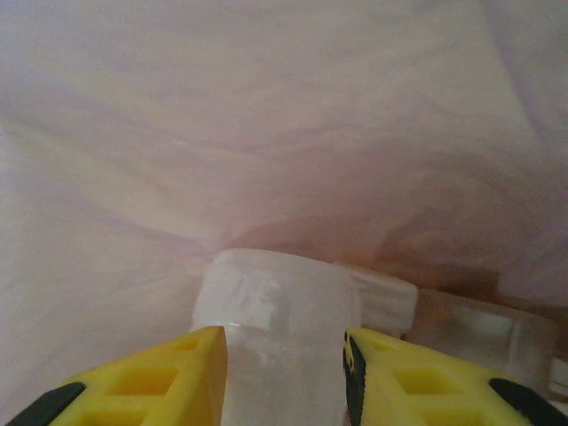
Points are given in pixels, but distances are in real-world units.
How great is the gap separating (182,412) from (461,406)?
0.150 feet

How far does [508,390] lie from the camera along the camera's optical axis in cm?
6.0

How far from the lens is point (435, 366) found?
0.069 meters

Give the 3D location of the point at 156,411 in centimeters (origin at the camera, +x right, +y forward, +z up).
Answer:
(-2.0, 5.5, -3.2)

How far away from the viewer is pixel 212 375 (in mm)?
76

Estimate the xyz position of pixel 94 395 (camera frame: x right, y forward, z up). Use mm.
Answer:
(-32, 60, -31)

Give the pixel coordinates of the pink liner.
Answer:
(267, 133)

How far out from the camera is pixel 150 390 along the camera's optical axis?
2.80 inches

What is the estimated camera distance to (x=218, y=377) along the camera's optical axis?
0.270 ft

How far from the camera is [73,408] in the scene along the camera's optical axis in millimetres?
56

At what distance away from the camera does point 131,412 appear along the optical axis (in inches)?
2.25

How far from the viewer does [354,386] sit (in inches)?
3.22

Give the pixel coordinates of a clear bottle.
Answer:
(276, 303)
